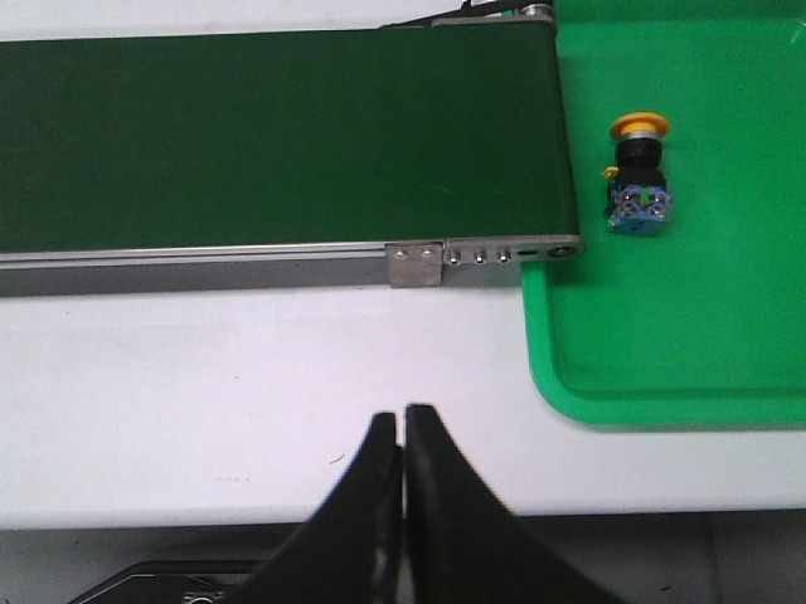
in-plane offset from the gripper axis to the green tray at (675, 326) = 6.6 inches right, 3.5 inches down.
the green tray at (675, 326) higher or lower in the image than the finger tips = Higher.
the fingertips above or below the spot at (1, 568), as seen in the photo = Above.
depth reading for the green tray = 15.4 inches.
